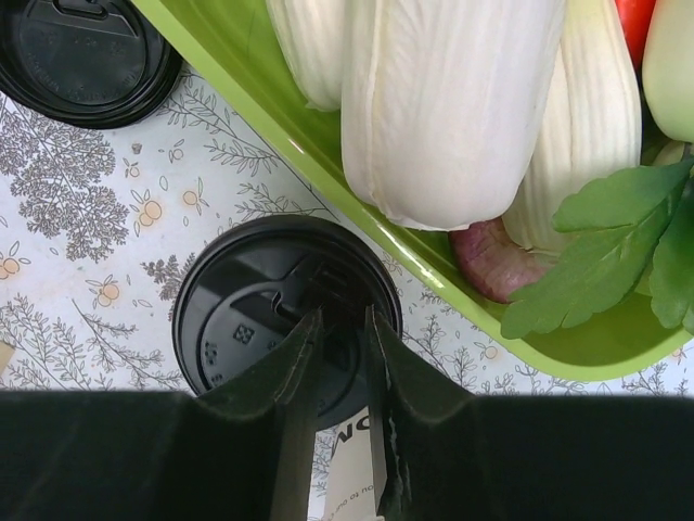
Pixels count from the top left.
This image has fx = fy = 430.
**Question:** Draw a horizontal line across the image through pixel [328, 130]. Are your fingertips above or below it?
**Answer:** below

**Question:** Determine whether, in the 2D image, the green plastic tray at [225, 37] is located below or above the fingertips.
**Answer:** above

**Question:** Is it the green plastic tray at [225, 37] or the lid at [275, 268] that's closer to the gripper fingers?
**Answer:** lid

